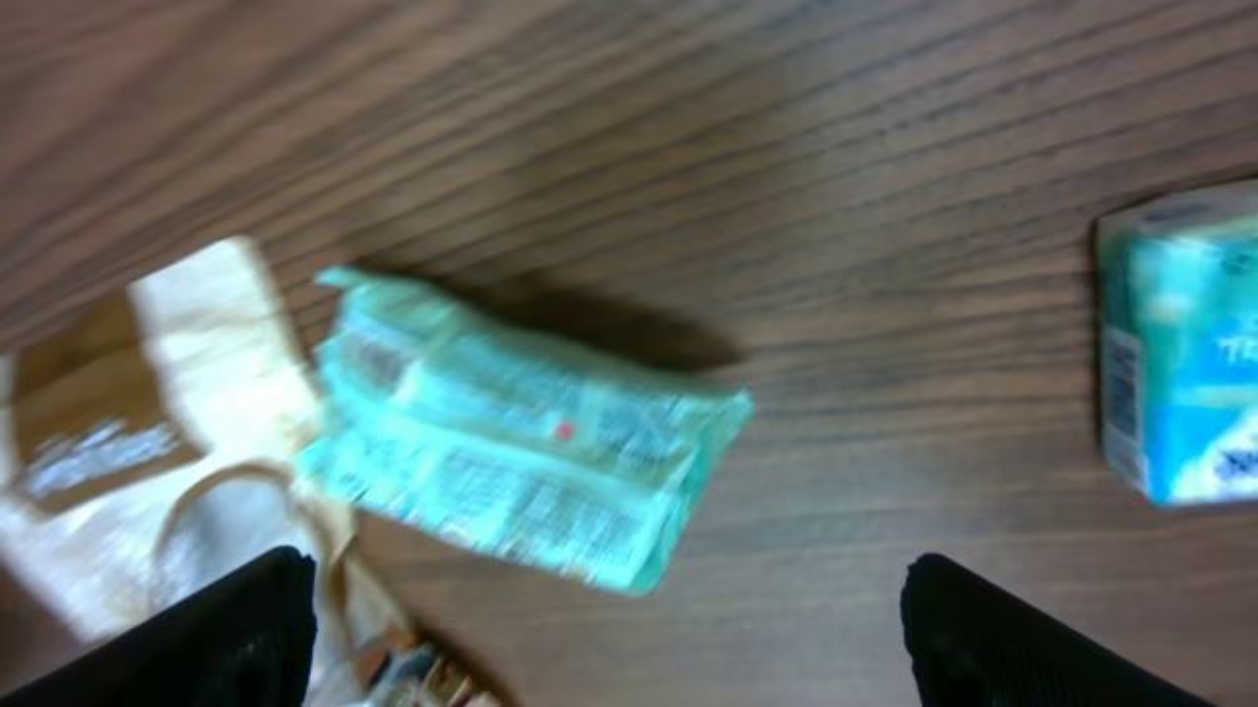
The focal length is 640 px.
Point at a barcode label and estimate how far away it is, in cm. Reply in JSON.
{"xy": [1121, 366], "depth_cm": 16.3}
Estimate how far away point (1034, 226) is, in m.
0.166
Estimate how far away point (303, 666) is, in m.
0.092
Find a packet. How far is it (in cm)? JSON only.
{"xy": [535, 448], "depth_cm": 18.4}
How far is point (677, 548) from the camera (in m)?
0.222
